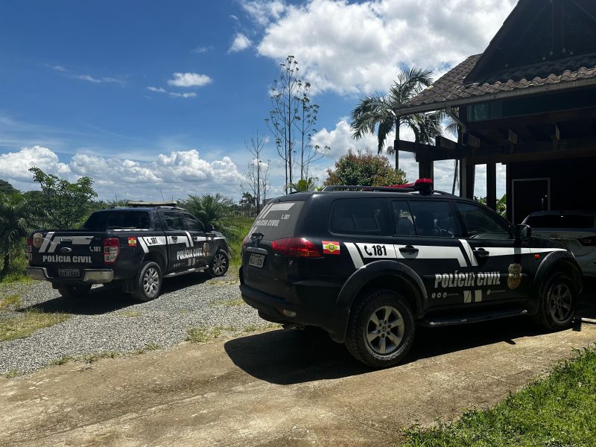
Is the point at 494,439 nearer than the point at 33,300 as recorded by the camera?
Yes

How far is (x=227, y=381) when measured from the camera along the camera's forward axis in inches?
184

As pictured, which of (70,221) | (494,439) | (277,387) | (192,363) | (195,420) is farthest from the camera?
(70,221)

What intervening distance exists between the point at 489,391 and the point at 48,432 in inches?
137

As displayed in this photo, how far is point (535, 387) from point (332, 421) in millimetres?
1722

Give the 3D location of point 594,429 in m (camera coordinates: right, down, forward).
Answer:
(1.90, 1.32, 3.15)

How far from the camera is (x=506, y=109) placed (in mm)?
11367

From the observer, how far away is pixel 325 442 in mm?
3281

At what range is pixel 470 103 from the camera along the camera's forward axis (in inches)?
347

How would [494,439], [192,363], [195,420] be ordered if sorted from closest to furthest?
[494,439] < [195,420] < [192,363]

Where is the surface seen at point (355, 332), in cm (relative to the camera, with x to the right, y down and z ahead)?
(55, 103, 464)

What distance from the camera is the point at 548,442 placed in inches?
120

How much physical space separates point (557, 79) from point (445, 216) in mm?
4381

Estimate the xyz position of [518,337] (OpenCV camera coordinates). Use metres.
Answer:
(2.67, 1.37, 5.93)

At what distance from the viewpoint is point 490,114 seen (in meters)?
11.5

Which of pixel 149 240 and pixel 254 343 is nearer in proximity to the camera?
pixel 254 343

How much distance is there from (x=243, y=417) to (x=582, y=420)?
2.36 meters

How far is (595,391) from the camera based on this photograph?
3.81 meters

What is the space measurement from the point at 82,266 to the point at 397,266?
5665 millimetres

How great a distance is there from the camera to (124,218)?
9.54m

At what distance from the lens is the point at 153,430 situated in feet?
11.6

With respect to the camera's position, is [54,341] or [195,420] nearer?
[195,420]

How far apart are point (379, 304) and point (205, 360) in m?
2.02
